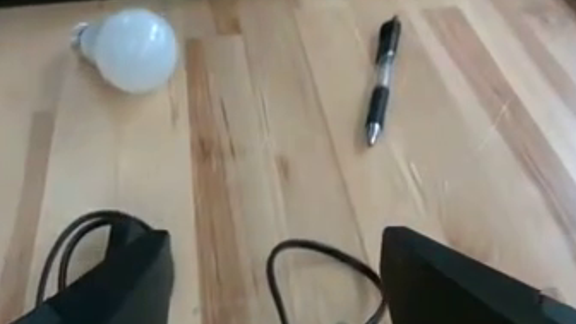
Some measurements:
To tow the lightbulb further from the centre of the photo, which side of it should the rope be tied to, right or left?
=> Left.
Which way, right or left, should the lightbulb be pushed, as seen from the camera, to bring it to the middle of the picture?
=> Right.
